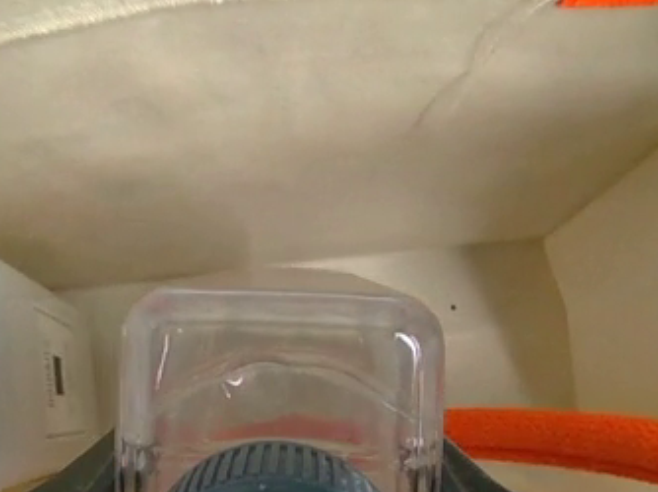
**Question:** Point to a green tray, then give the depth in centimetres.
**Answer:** green tray not found

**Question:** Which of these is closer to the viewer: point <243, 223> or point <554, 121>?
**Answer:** point <554, 121>

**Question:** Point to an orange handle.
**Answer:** <641, 459>

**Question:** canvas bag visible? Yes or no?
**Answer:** yes

